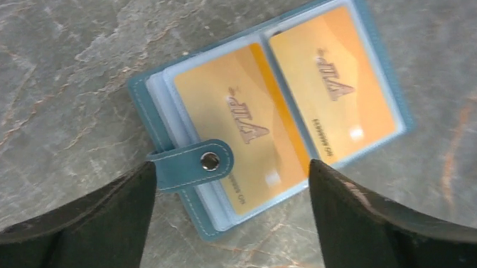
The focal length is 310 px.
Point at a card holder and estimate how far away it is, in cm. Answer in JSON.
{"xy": [283, 97], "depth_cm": 18.0}
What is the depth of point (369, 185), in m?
0.21
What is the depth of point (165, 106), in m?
0.17
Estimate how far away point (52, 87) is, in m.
0.17
